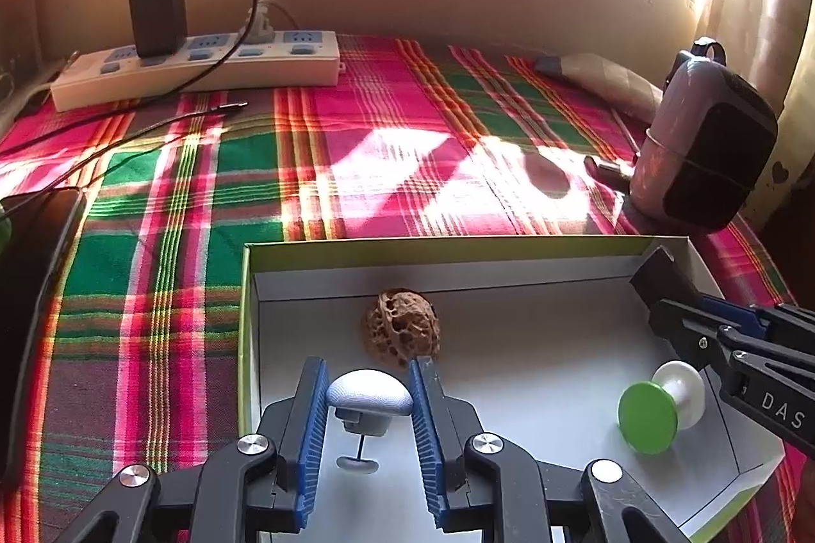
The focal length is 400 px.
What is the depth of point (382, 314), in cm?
13.4
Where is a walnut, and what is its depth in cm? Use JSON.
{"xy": [401, 325], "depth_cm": 13.4}
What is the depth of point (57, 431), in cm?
10.9
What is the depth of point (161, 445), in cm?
11.7
